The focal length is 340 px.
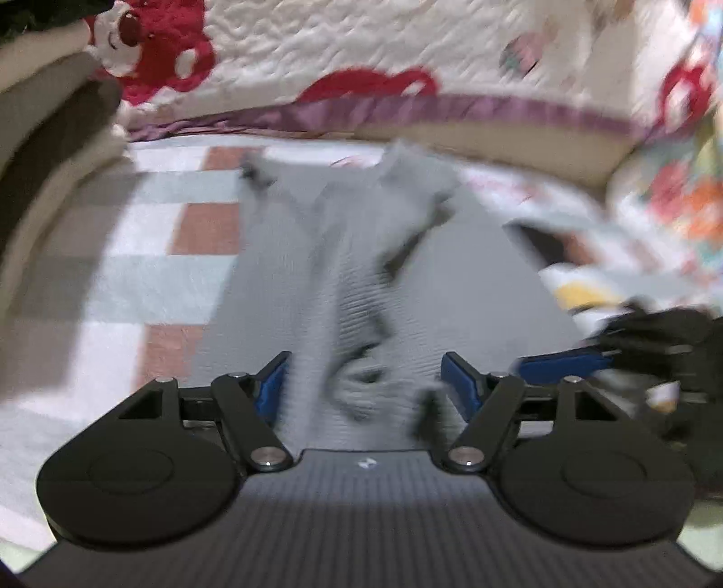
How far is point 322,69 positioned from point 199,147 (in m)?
0.180

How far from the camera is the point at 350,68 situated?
14.42 inches

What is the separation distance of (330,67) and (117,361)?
392 millimetres

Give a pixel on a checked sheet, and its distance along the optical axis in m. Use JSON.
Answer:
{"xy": [149, 234], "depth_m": 0.226}

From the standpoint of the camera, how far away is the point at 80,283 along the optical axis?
0.176m

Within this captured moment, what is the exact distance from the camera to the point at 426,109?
422 millimetres

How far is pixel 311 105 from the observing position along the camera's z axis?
39.3cm

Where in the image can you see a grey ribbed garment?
(362, 271)

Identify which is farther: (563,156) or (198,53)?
(563,156)

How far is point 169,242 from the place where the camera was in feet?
0.740

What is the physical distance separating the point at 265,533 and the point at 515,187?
50.9 cm

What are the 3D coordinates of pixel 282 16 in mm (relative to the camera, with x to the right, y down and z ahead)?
(-99, -318, 302)

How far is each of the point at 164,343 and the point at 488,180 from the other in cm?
43.5

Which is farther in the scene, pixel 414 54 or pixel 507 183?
pixel 507 183

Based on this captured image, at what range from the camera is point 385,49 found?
35.4cm

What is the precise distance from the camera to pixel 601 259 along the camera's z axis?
0.363m

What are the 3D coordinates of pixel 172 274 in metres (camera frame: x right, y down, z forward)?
(-0.132, -0.005, 0.205)

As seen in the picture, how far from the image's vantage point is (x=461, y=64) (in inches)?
14.96

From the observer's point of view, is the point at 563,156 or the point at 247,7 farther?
the point at 563,156
